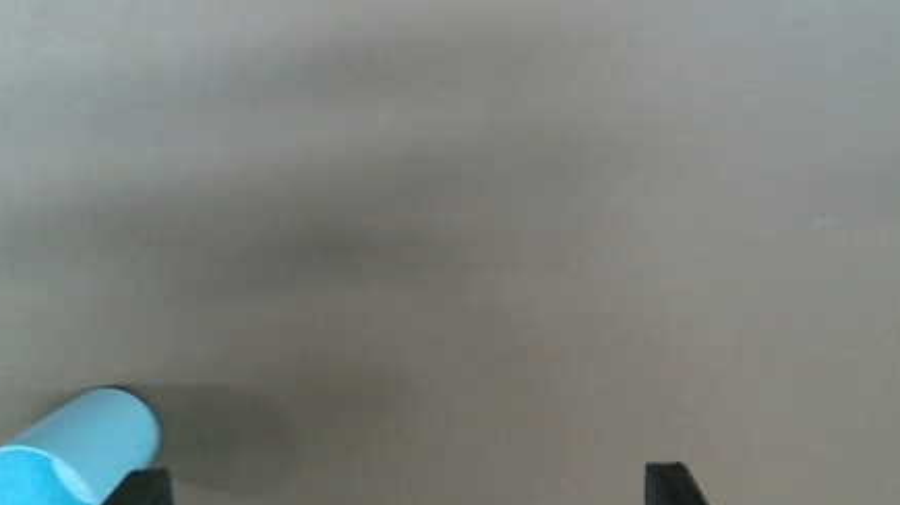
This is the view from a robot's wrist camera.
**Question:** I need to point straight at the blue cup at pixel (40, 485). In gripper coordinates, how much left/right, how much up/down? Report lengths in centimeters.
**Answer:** 23.3 cm to the left; 14.9 cm down

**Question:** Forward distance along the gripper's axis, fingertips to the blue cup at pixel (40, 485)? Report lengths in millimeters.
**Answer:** 283 mm

